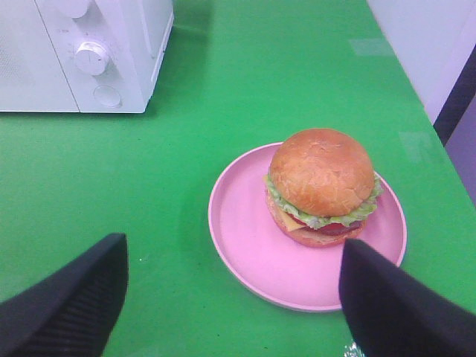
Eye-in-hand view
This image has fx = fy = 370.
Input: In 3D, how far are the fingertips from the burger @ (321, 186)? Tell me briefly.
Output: From the fingertips, the distance to the burger @ (321, 186) comes to 8.4 in.
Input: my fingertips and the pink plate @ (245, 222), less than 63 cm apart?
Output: yes
